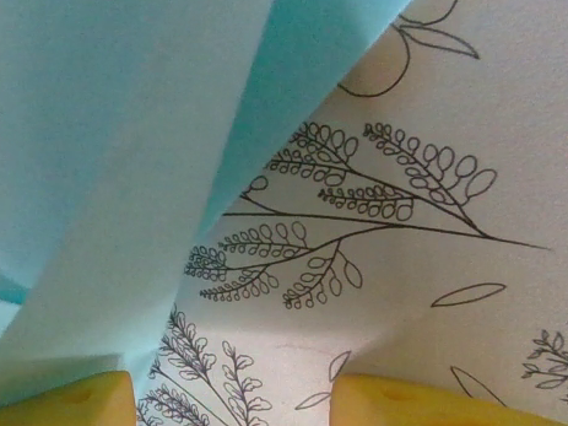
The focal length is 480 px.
From the current fingertip position, the light blue paper sheet located at 129,68 is reached by moving 0.7 inches to the left, 2.3 inches up and 0.5 inches forward.
